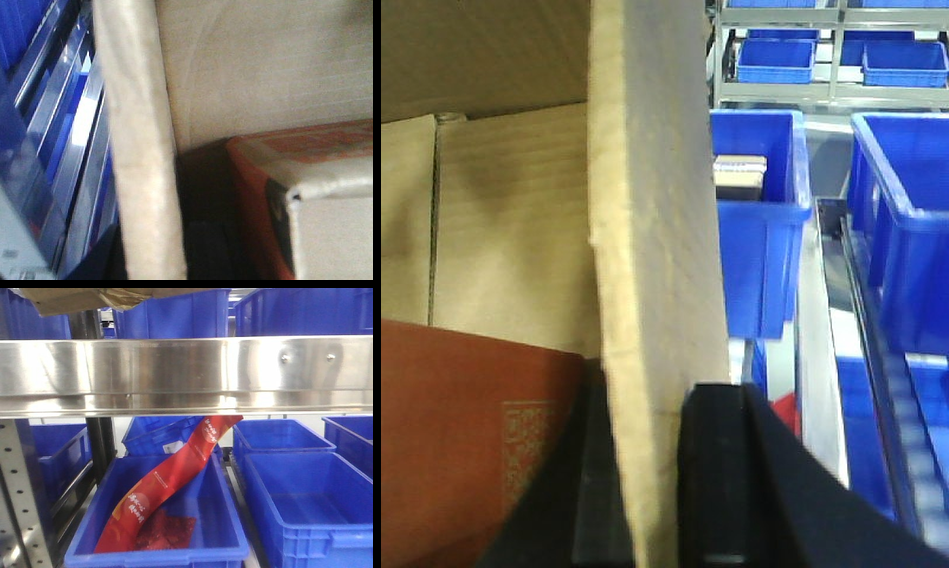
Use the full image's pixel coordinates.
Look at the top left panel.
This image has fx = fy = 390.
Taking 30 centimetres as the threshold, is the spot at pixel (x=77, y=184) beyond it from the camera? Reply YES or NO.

YES

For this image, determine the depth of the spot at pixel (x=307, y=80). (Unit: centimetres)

Around 24.6 centimetres.

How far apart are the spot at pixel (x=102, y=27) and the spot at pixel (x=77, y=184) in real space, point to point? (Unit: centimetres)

They're about 46.4 centimetres apart.

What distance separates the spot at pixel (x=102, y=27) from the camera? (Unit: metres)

Looks like 0.054 metres.

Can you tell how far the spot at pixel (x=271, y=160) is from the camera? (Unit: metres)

It's about 0.124 metres away.

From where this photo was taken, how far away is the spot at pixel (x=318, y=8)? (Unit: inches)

9.3 inches or so.

